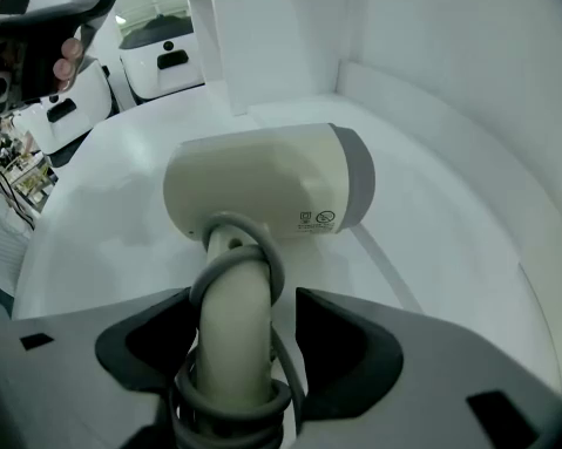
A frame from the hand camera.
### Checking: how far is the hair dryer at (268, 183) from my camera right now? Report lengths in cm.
8.9 cm.

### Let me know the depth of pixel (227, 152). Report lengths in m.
0.086 m.

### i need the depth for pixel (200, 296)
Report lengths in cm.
7.4 cm.

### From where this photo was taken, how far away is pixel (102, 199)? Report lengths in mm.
149 mm.

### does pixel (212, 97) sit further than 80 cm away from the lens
Nope.

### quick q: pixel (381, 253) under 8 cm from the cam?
Nope.

